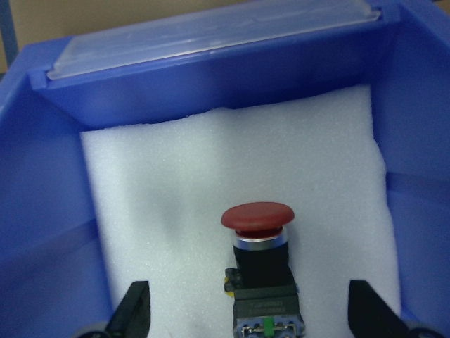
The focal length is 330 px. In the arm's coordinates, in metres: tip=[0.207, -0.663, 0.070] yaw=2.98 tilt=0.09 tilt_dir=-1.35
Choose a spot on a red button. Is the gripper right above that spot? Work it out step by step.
Red button: at (258, 264)
Going straight down, the gripper lands at: (251, 283)
Error right in the image ~ 0.003 m
Error up in the image ~ 0.010 m
Image right, in the arm's axes = (cos(yaw), sin(yaw)) = (cos(2.98), sin(2.98)) = (-0.987, 0.161)
Image up, in the arm's axes = (-sin(yaw), cos(yaw)) = (-0.161, -0.987)
Move = error right * image right + error up * image up = 0.003 * (-0.987, 0.161) + 0.010 * (-0.161, -0.987) = (-0.005, -0.009) m
New position = tip + move = (0.207, -0.663) + (-0.005, -0.009) = (0.202, -0.672) m
Distance to move = sqrt((-0.005)**2 + (-0.009)**2) = 0.010 m
Lined up (within 0.02 m)? 0.010 < 0.02, so yes
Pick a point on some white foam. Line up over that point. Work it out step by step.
White foam: at (176, 183)
Going straight down, the gripper lands at: (251, 283)
Error right in the image ~ -0.042 m
Error up in the image ~ 0.049 m
Image right, in the arm's axes = (cos(yaw), sin(yaw)) = (cos(2.98), sin(2.98)) = (-0.987, 0.161)
Image up, in the arm's axes = (-sin(yaw), cos(yaw)) = (-0.161, -0.987)
Move = error right * image right + error up * image up = -0.042 * (-0.987, 0.161) + 0.049 * (-0.161, -0.987) = (0.034, -0.055) m
New position = tip + move = (0.207, -0.663) + (0.034, -0.055) = (0.241, -0.718) m
Distance to move = sqrt(0.034**2 + (-0.055)**2) = 0.065 m
Lined up before the move (within 0.02 m)? 0.065 >= 0.02, so no
